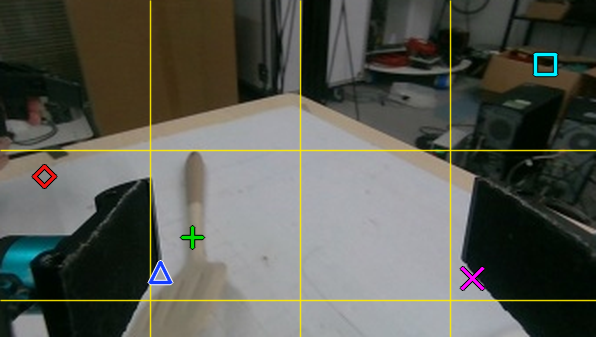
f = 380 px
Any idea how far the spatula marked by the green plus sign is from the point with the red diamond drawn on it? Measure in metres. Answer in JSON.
{"result_m": 0.244}

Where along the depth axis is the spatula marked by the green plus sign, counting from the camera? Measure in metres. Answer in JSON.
{"result_m": 0.355}

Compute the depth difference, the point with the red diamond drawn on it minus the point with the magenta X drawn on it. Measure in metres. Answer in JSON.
{"result_m": 0.130}

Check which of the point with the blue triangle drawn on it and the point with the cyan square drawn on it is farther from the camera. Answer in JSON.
{"result": "point with the cyan square drawn on it"}

